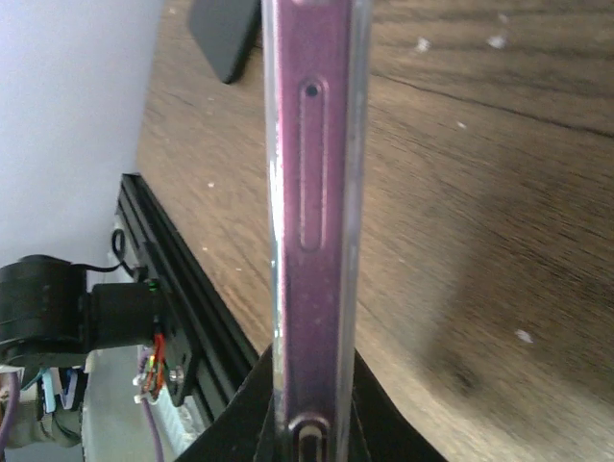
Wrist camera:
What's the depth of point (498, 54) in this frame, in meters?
About 0.133 m.
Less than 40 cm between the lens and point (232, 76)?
Yes
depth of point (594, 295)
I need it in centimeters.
Roughly 10.7 cm from the viewpoint.
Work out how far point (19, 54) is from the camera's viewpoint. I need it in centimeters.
Approximately 47.1 cm.
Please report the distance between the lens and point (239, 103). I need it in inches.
11.4 in from the camera.
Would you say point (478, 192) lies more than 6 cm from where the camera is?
Yes
